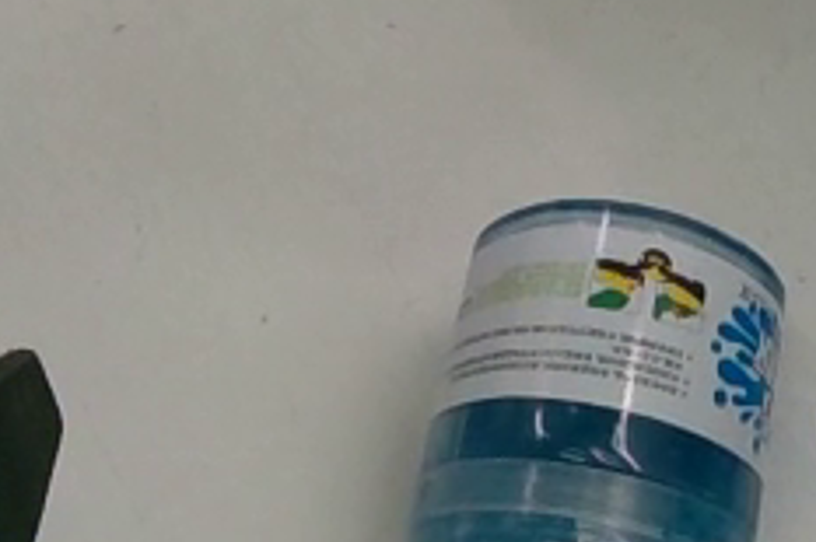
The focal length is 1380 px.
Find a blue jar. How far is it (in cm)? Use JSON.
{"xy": [600, 431], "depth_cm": 23.6}
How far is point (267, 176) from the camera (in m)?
0.338
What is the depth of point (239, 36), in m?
0.358
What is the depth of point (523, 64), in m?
0.350
